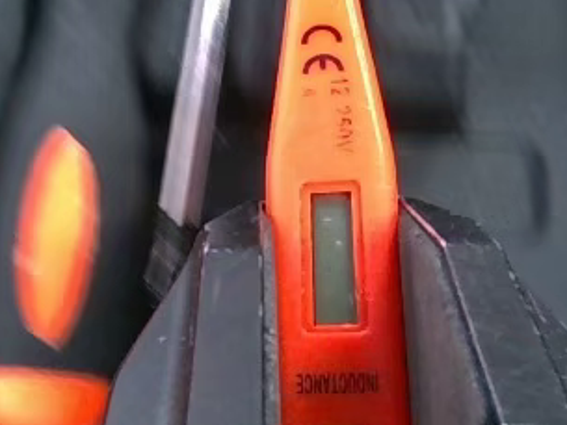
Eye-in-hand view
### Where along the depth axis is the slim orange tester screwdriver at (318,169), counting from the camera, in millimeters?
It's roughly 94 mm from the lens.

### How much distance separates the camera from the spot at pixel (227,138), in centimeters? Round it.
12 cm or so.

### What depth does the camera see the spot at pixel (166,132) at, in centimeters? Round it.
Roughly 12 cm.

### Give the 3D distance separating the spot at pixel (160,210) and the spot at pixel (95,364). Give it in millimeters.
They're about 26 mm apart.

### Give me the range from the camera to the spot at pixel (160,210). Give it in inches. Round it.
Its depth is about 5 in.

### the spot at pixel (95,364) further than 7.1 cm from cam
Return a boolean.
True

